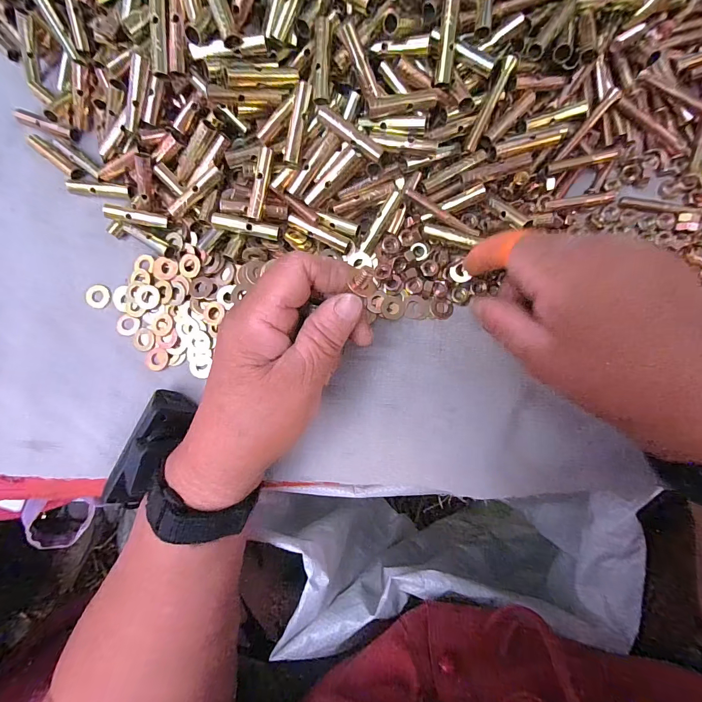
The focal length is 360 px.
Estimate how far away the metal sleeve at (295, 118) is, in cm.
21.6
